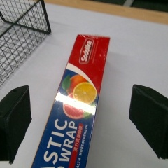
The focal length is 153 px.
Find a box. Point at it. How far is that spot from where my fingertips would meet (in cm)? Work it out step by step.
Where the fingertips would meet: pixel (79, 92), depth: about 11.2 cm
Box: pixel (84, 87), depth: about 19.1 cm
Forward = object depth - fingertip depth = 19.1 - 11.2 = 7.9 cm
Right of the fingertips: about 1.2 cm
Down from the fingertips: about -0.2 cm
Straight-line distance = sqrt(forward^2 + right^2 + down^2) = sqrt(7.9^2 + 1.2^2 + (-0.2)^2) = 8.0 cm
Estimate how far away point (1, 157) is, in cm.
6.9
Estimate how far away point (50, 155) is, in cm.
15.0
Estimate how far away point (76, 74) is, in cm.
20.3
